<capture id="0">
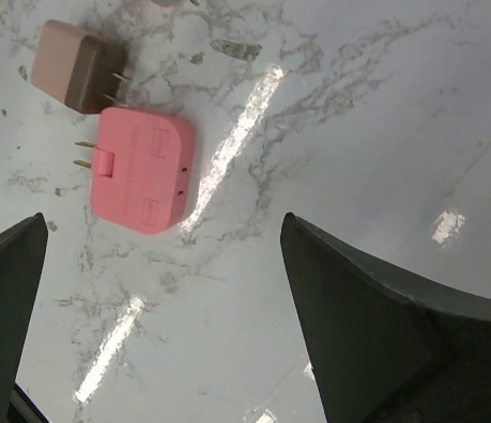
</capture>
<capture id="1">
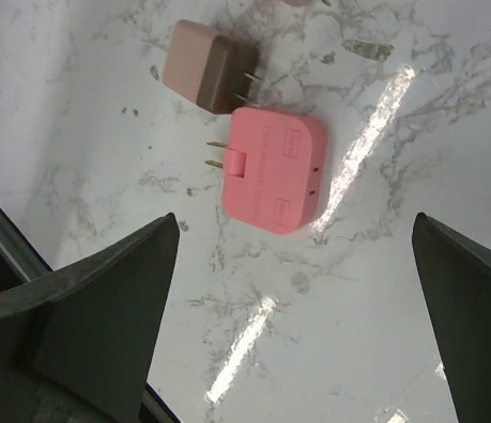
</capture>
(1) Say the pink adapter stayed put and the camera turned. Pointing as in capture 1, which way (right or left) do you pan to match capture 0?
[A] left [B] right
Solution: B
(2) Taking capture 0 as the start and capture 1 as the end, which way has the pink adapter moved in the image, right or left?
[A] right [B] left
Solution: A
